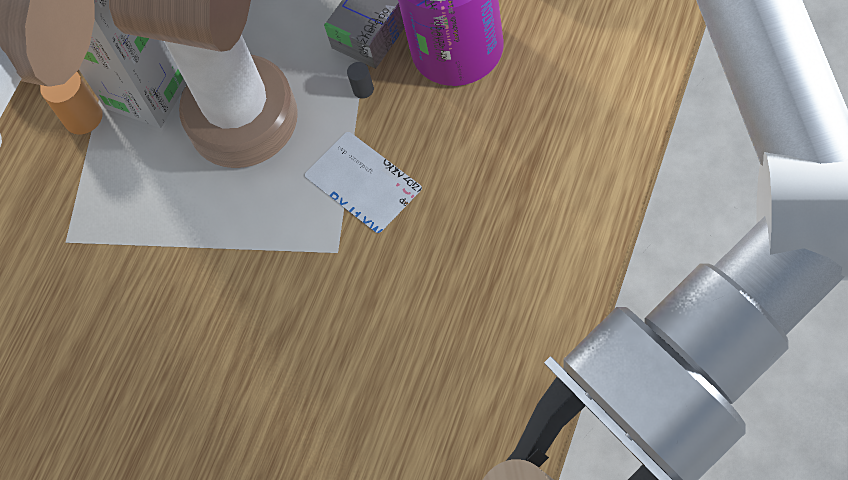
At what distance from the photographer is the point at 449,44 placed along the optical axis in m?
1.03

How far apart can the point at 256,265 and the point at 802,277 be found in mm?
478

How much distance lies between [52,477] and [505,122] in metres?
0.45

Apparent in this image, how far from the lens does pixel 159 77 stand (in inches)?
42.68

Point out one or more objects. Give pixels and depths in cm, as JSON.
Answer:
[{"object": "cap", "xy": [360, 80], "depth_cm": 107.7}, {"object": "cylinder", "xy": [74, 105], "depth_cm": 108.5}]

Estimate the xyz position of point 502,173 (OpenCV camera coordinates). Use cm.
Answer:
(6.3, -5.4, 105.6)

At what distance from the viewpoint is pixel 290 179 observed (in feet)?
3.54

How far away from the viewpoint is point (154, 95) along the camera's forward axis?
3.564 ft

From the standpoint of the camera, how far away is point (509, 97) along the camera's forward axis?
1.09 metres

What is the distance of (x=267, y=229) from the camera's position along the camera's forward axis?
1061 millimetres

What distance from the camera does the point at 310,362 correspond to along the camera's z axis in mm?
1007

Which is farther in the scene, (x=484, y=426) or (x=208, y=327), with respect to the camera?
(x=208, y=327)

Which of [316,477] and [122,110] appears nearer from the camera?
[316,477]

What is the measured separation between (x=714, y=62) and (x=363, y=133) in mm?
1152

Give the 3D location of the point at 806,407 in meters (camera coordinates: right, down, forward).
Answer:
(0.539, 0.236, 1.842)

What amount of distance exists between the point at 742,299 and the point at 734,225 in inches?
51.26

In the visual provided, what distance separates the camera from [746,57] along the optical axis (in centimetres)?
74.7

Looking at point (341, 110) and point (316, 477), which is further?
point (341, 110)
